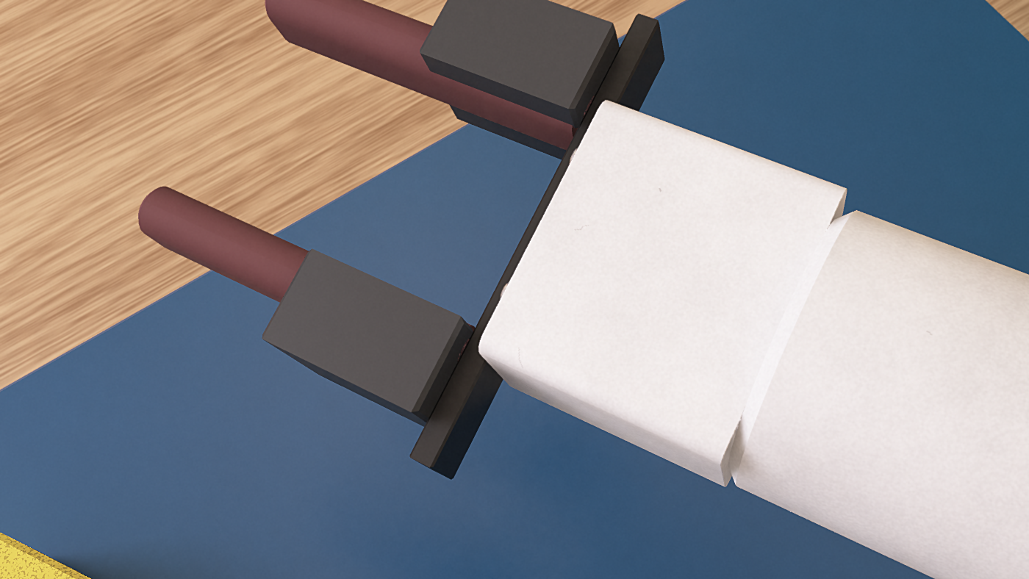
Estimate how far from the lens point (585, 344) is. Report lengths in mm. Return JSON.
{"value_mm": 235}
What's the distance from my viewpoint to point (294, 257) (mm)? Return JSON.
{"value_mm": 264}
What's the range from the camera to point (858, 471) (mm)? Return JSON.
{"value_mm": 214}
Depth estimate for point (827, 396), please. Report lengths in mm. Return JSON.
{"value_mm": 213}
